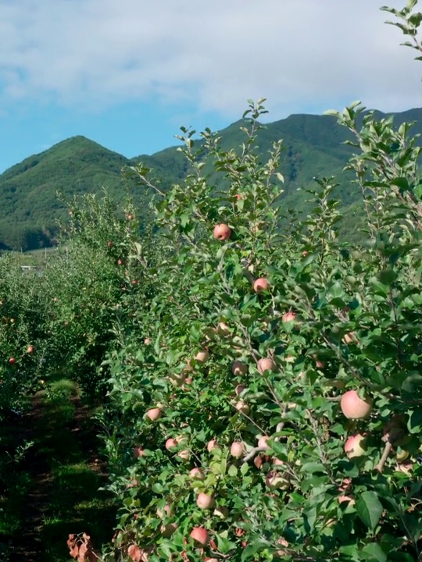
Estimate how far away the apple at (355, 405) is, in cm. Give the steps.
Endpoints: (340, 405), (371, 405)
Real size ≈ 9.0 cm
Apparent size = 371 − 340 = 31 px
Focal length ≈ 630 px
Depth = focal length × real size ÷ apparent size = 630 × 9.0 ÷ 31 = 182.9 cm
